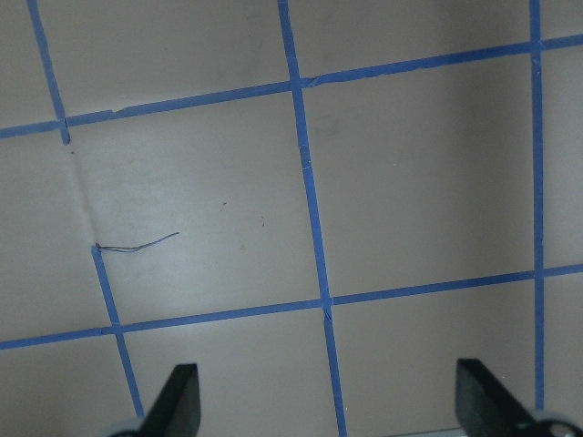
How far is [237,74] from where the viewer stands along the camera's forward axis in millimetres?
426

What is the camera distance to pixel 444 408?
515 mm

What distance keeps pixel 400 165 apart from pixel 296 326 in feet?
0.711

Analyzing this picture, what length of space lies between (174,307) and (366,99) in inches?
12.33

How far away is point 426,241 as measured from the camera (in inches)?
18.31

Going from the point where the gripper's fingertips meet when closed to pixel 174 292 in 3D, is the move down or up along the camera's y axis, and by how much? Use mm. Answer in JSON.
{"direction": "down", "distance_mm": 27}

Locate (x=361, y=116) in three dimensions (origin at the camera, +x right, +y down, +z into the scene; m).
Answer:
(0.069, -0.105, 0.434)

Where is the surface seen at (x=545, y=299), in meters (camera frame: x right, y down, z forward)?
(0.285, 0.092, 0.479)

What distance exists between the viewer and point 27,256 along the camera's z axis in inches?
18.79

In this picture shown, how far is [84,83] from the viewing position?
431 millimetres

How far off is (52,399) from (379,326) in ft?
1.351

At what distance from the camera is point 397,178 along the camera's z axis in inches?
17.67

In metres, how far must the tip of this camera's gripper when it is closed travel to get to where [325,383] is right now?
0.378

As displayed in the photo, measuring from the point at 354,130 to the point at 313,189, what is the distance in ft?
0.245

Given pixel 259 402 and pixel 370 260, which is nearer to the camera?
pixel 370 260

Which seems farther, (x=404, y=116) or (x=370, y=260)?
(x=370, y=260)

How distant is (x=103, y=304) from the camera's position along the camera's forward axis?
0.490m

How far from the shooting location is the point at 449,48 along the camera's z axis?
0.417m

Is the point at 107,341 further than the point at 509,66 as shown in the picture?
Yes

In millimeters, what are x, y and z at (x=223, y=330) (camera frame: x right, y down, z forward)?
(-82, 131, 495)

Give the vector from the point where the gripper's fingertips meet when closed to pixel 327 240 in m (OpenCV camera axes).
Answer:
(0.026, -0.033, 0.307)

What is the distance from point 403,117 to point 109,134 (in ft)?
0.999

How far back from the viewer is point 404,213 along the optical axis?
458 mm

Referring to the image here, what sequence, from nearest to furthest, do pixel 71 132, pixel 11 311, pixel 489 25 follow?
1. pixel 489 25
2. pixel 71 132
3. pixel 11 311

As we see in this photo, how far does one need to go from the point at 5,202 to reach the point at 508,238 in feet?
1.813

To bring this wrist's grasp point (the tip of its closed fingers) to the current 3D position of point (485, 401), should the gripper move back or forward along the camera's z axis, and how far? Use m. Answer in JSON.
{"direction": "back", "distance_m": 0.037}

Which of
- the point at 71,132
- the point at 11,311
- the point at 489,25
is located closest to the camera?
the point at 489,25
